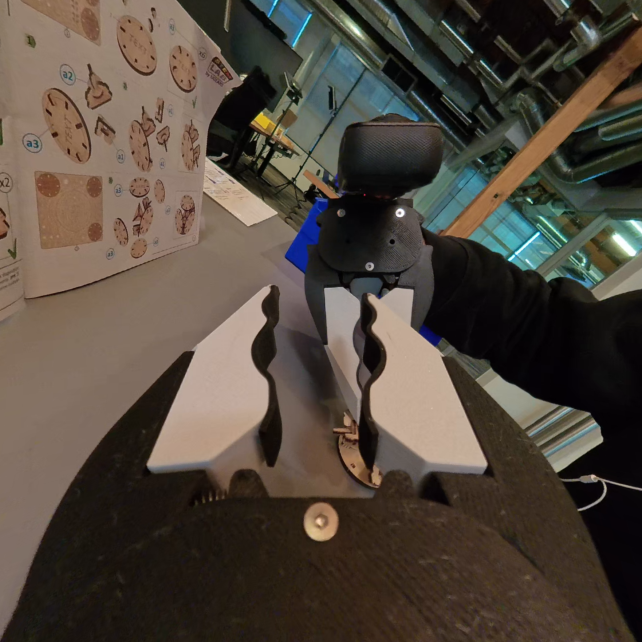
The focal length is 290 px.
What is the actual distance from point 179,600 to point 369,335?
3.24 inches

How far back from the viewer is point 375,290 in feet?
0.73

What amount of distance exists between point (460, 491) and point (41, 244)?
0.669 ft

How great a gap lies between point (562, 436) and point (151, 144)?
3.38 m

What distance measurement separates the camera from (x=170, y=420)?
7.3 cm

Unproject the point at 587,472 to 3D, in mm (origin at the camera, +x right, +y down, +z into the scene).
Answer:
(277, 157, 299)

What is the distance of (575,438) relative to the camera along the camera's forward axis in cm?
240.2

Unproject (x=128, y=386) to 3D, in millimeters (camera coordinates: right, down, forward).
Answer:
(-100, 34, 155)

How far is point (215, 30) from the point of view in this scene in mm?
272

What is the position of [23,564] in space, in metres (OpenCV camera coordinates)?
(-0.092, 0.075, 0.092)

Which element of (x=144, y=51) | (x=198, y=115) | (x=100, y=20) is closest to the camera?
(x=100, y=20)

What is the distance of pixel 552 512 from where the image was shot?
0.178ft

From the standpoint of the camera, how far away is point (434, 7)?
3402 millimetres

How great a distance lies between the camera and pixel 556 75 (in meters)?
3.00

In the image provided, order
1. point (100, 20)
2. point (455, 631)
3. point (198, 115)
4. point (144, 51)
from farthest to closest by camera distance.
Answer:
1. point (198, 115)
2. point (144, 51)
3. point (100, 20)
4. point (455, 631)

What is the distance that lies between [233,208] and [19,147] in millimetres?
370

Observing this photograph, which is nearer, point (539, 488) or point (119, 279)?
point (539, 488)

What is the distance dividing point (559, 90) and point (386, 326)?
4.58 meters

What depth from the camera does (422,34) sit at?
13.205ft

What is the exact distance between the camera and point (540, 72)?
9.368 ft

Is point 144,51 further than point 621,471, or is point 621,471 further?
point 621,471

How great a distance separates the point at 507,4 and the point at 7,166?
469.1 cm
